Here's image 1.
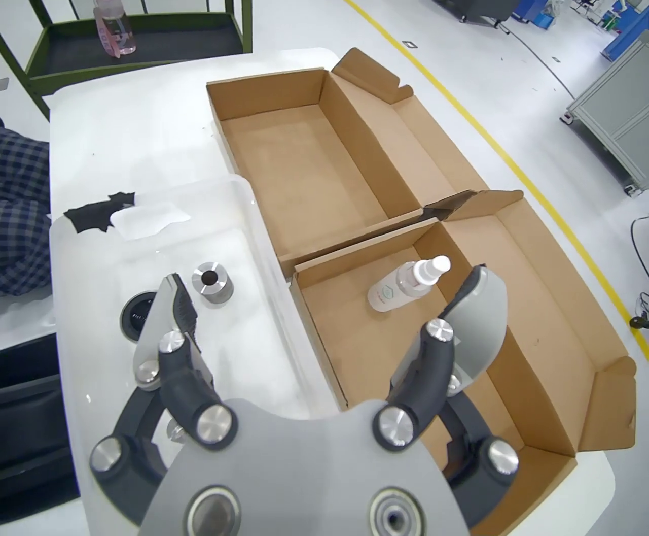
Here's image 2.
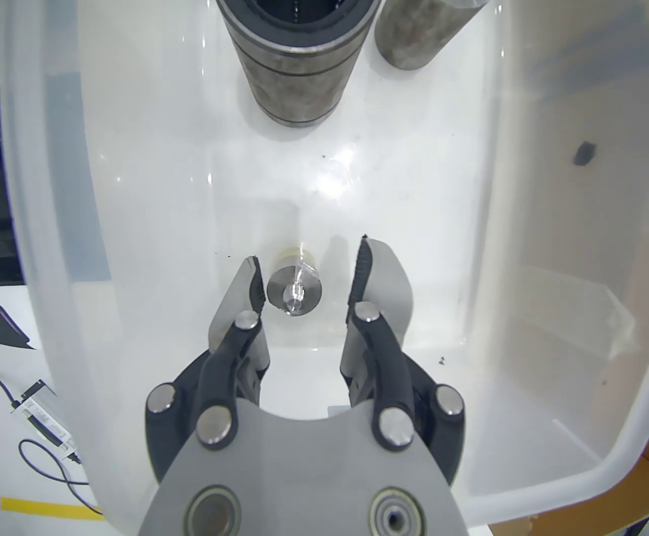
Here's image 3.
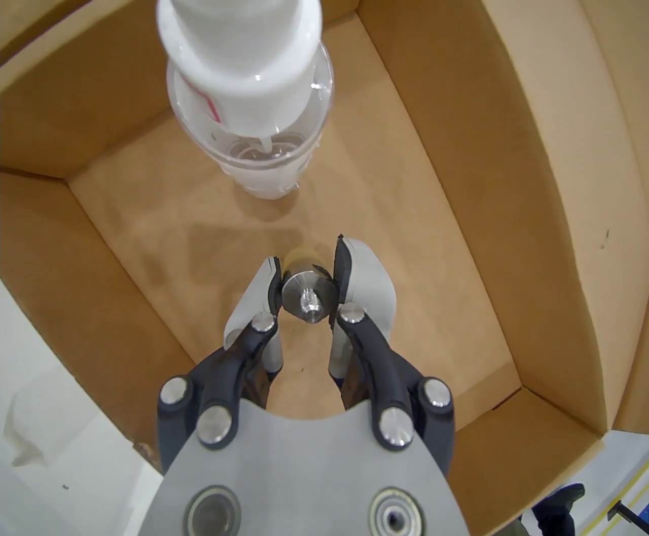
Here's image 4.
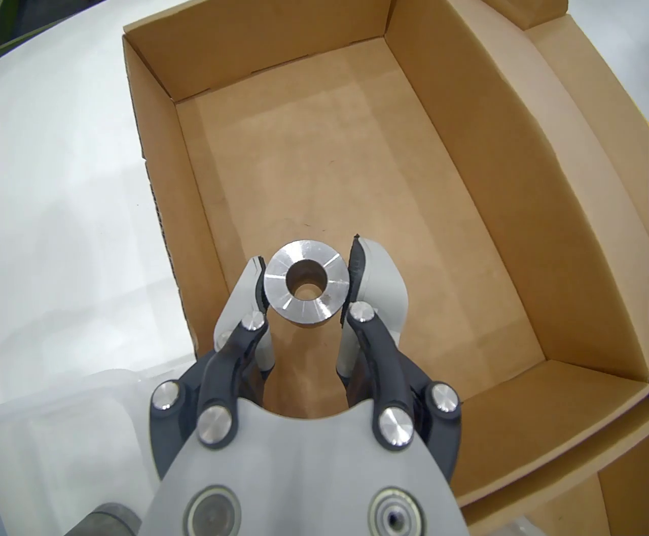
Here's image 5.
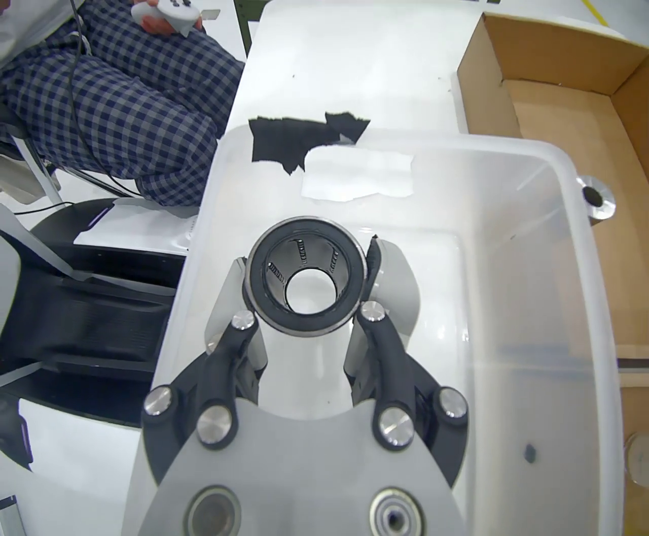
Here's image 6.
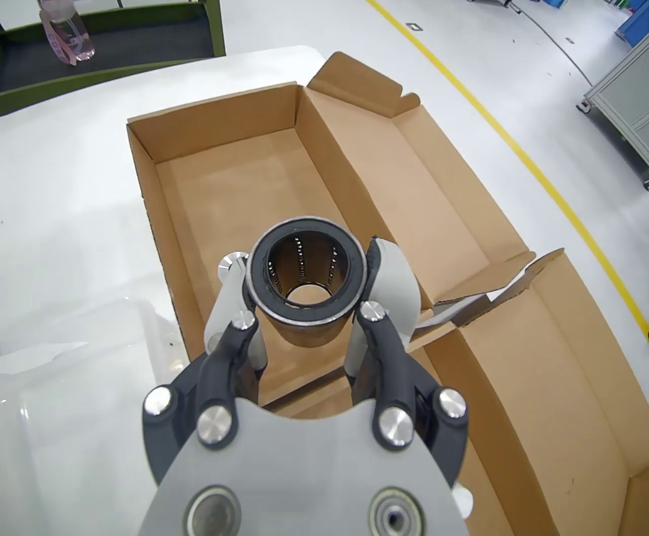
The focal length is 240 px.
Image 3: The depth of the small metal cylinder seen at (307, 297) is 105 mm.
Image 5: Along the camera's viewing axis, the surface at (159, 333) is 500 mm out.
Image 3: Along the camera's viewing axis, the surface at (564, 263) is 113 mm out.
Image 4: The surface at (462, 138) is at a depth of 174 mm.
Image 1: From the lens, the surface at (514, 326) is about 283 mm away.
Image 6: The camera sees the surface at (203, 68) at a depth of 385 mm.
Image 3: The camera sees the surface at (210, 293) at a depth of 153 mm.
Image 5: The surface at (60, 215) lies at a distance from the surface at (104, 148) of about 276 mm.
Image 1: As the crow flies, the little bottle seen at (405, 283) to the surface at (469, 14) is 3700 mm.
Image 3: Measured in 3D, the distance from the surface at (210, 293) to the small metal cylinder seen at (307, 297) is 80 mm.
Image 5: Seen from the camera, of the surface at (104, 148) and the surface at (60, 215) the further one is the surface at (60, 215).
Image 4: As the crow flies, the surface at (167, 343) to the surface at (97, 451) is 96 mm.
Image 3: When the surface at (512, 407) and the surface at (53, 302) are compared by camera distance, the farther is the surface at (512, 407).
